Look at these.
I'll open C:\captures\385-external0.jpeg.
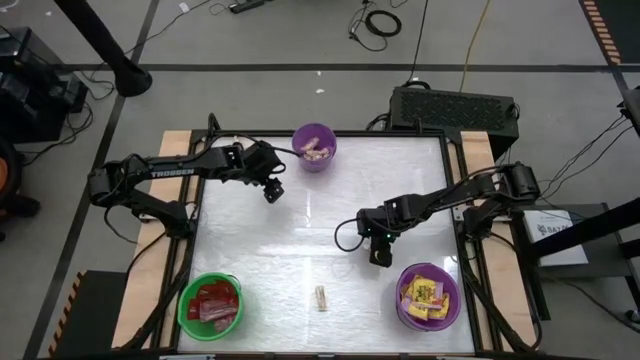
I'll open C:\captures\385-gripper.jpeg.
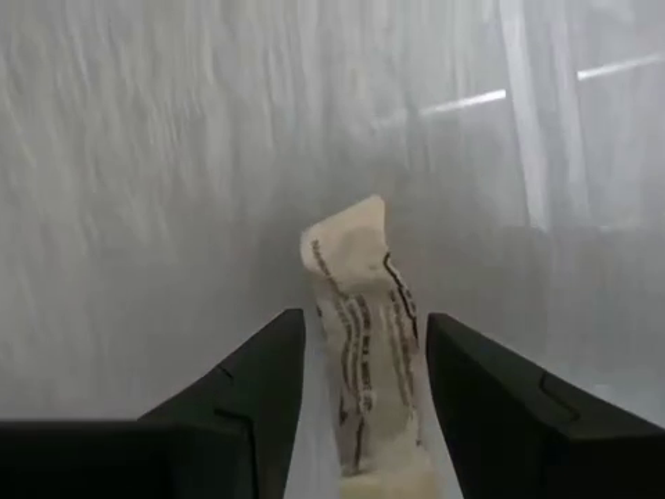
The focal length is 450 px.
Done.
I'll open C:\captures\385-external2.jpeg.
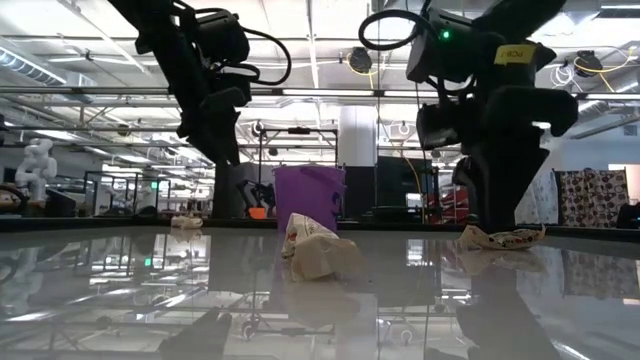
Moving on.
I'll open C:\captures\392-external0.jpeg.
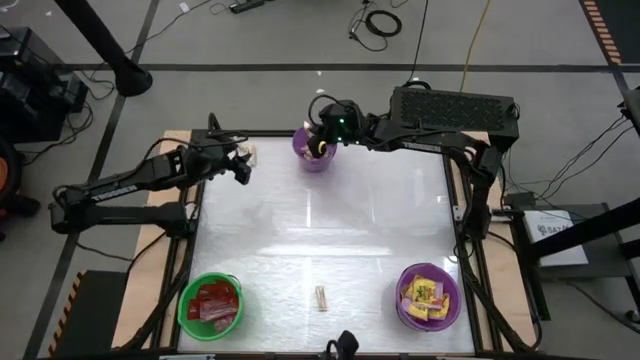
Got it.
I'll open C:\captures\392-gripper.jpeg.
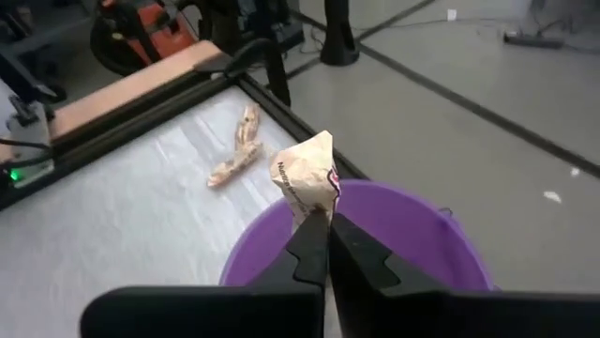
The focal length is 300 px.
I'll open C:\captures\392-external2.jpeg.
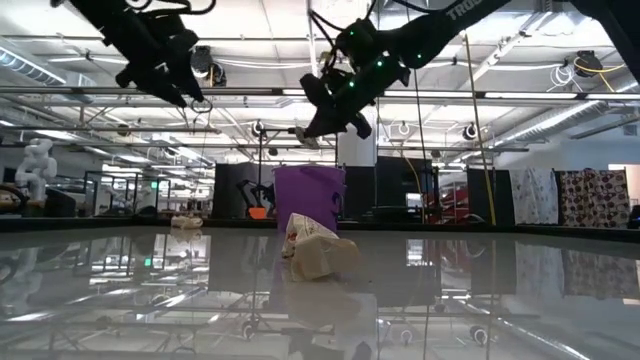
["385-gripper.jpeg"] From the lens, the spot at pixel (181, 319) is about 14 cm away.
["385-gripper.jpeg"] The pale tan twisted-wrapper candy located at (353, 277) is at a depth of 11 cm.
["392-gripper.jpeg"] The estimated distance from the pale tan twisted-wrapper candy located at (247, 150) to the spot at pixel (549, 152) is 149 cm.
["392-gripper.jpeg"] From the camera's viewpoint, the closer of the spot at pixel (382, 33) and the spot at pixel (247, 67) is the spot at pixel (247, 67).
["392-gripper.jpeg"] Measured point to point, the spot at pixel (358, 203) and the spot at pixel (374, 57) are 195 cm apart.
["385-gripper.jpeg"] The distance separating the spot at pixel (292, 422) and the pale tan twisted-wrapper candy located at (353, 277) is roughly 4 cm.
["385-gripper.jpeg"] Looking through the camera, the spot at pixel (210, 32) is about 12 cm away.
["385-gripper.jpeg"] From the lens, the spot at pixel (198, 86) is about 13 cm away.
